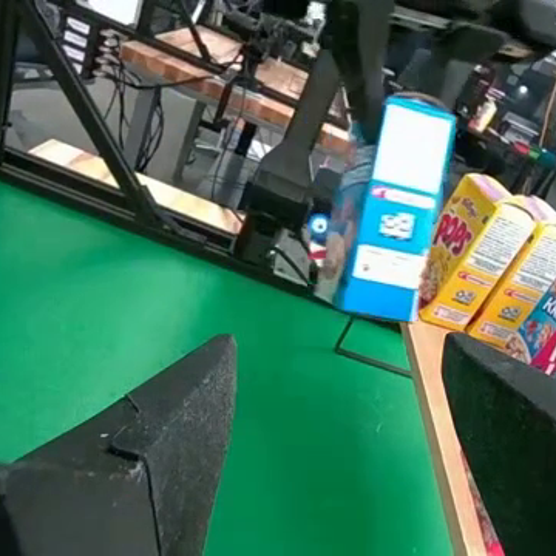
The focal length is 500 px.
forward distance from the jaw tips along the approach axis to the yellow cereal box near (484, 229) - 30.3 cm.
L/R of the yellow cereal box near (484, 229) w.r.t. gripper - Right.
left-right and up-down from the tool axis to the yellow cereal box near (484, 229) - Right by 13.8 cm, down by 5.4 cm.
